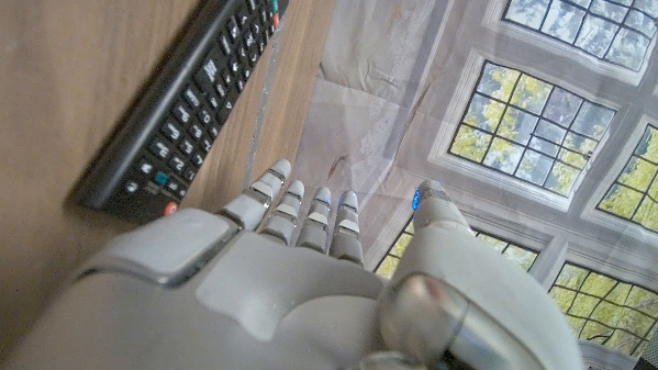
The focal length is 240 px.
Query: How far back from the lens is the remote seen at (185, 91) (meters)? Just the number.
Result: 0.106
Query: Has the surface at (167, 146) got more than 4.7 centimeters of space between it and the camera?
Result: Yes
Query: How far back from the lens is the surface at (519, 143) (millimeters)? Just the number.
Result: 473
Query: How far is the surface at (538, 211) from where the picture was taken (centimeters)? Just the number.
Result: 49.8
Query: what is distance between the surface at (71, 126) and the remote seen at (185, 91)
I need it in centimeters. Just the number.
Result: 3.9
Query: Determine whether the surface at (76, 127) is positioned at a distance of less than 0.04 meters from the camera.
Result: No
